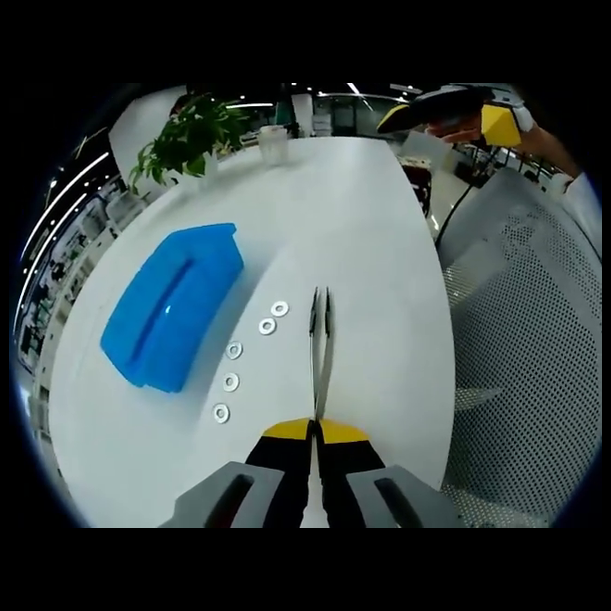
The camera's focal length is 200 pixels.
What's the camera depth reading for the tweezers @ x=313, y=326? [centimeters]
15.6 centimeters.

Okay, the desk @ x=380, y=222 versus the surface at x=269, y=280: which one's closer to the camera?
The surface at x=269, y=280.

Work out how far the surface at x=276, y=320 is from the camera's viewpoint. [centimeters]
16.6 centimeters.

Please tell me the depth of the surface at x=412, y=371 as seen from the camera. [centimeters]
13.4 centimeters.

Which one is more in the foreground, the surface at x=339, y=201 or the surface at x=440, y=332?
The surface at x=440, y=332.

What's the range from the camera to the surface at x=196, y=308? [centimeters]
14.6 centimeters.

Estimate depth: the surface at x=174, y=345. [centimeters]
12.5 centimeters.

